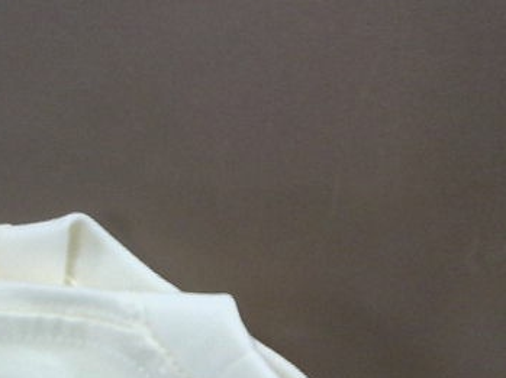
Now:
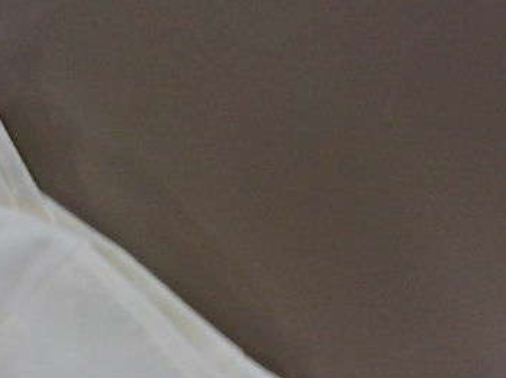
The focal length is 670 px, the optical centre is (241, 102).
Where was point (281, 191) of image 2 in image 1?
out of view
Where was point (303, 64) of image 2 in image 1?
out of view
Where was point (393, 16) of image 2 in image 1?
out of view
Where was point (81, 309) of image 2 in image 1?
out of view
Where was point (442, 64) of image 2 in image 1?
out of view
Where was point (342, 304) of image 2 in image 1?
out of view
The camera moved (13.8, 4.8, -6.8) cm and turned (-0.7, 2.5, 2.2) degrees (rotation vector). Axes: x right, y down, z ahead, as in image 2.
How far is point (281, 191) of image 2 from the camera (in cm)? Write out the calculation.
In image 1: out of view, so can't triangulate
Depth ≈ 22.9 cm
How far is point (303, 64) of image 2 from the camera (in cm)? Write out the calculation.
In image 1: out of view, so can't triangulate
Depth ≈ 22.6 cm
